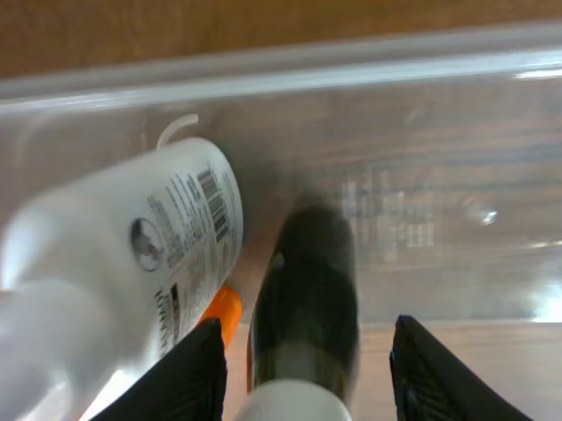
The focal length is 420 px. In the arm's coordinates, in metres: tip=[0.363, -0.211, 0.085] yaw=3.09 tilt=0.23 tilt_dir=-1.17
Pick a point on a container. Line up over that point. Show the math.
Container: at (508, 146)
Where the gripper would land: (316, 298)
Error right in the picture ≈ 0.072 m
Error up in the picture ≈ 0.033 m
Picture right, in the arm's axes = (cos(yaw), sin(yaw)) = (cos(3.09), sin(3.09)) = (-0.999, 0.052)
Picture up, in the arm's axes = (-sin(yaw), cos(yaw)) = (-0.052, -0.999)
Move = error right · picture right + error up · picture up = 0.072 · (-0.999, 0.052) + 0.033 · (-0.052, -0.999) = (-0.074, -0.029) m
Goal = tip + move = (0.363, -0.211) + (-0.074, -0.029) = (0.289, -0.240) m
Length of the move = √((-0.074)² + (-0.029)²) = 0.079 m
Lined up already (within 0.02 m)? 0.079 ≥ 0.02, so no
